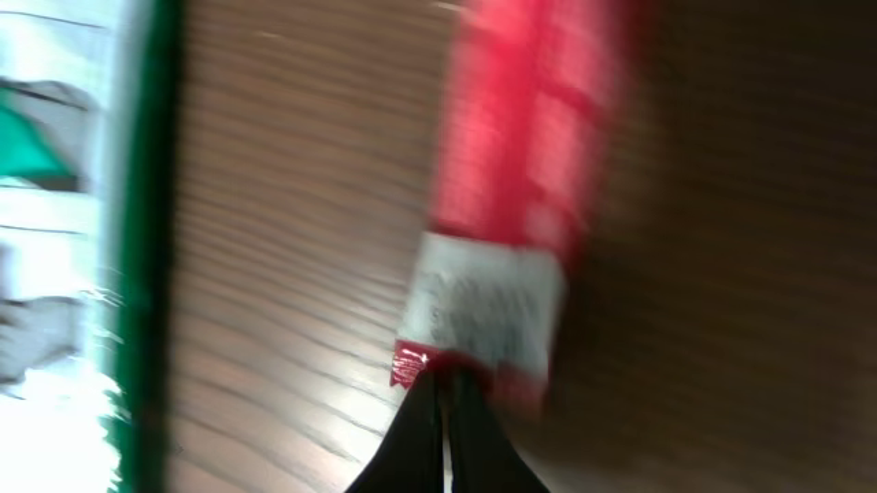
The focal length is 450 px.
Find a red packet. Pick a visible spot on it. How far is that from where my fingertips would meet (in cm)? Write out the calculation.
Where the fingertips would meet: pixel (433, 407), depth ≈ 9.5 cm
Red packet: pixel (537, 60), depth ≈ 9.1 cm
Ahead = object depth − fingertip depth = 9.1 − 9.5 = -0.4 cm
Right of the fingertips ≈ 2.2 cm
Down from the fingertips ≈ -7.3 cm
Distance = √(ahead² + right² + down²) = √((-0.4)² + 2.2² + (-7.3)²) = 7.6 cm
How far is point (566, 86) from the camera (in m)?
0.09
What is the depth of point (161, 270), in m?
0.11
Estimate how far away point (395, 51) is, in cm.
10.1
